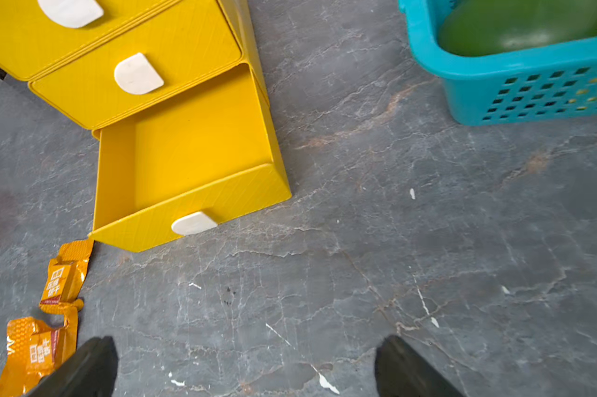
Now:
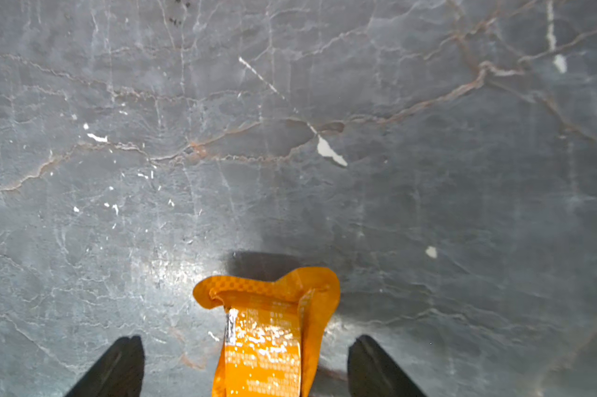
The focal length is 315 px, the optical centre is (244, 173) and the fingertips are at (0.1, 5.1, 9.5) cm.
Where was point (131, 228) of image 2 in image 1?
out of view
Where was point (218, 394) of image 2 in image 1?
out of view
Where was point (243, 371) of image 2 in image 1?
out of view
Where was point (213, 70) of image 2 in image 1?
[251, 332]
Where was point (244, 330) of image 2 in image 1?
out of view
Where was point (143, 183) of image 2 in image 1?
out of view
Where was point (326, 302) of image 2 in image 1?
out of view
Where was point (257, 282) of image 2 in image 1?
out of view
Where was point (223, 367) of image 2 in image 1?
out of view
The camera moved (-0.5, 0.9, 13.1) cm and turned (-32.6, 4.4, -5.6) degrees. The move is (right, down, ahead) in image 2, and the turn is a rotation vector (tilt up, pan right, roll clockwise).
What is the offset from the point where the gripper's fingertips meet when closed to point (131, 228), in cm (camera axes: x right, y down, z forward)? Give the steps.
In image 1: out of view, so can't triangulate
Depth by eye ≈ 17.1 cm
Right of the camera ≈ -6.1 cm
Down from the camera ≈ 2.8 cm
Offset = (right, down, depth) − fingertips = (-6.1, 2.8, 17.1) − (0.1, 5.1, 9.5) = (-6.2, -2.3, 7.6) cm
Would closing now pinch that exact spot? no
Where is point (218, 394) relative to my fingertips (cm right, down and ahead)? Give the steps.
In image 1: out of view, so can't triangulate
Depth by eye ≈ 14.4 cm
Right of the camera ≈ -1.2 cm
Down from the camera ≈ 9.5 cm
Offset = (right, down, depth) − fingertips = (-1.2, 9.5, 14.4) − (0.1, 5.1, 9.5) = (-1.3, 4.4, 4.9) cm
Would closing now pinch that exact spot? no
